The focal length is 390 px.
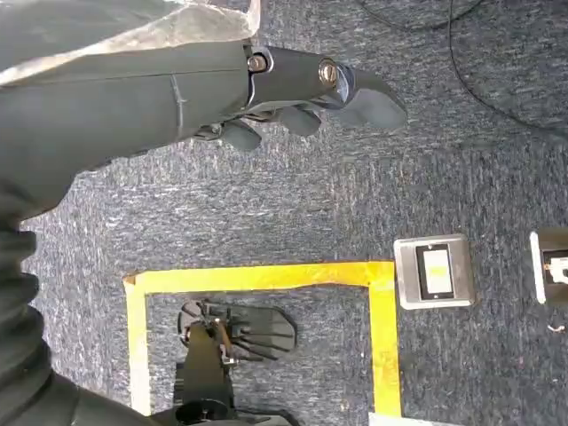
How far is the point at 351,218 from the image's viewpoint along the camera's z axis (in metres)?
0.673

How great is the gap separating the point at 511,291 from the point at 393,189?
0.246 metres

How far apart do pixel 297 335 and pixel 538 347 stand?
0.388 metres

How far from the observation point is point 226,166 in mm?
745

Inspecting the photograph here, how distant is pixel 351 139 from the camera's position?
676 mm

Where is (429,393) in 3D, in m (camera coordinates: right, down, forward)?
(0.242, 0.301, 0.632)

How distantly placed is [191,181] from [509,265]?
585 millimetres

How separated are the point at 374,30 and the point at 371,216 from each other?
32.4 cm

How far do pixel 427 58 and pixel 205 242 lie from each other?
1.704 ft

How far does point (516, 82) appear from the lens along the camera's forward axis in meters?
0.607

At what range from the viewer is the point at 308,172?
2.288ft

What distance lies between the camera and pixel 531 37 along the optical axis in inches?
23.73

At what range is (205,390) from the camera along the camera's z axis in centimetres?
39.1

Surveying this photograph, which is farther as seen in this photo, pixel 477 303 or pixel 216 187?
pixel 216 187

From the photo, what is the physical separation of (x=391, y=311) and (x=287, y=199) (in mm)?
267

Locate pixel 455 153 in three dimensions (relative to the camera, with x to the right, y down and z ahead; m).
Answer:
(0.283, -0.099, 0.628)

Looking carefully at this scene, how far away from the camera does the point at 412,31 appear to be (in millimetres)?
653

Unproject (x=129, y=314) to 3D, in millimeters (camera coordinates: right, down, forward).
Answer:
(-322, 212, 805)

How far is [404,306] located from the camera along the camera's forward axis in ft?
2.118
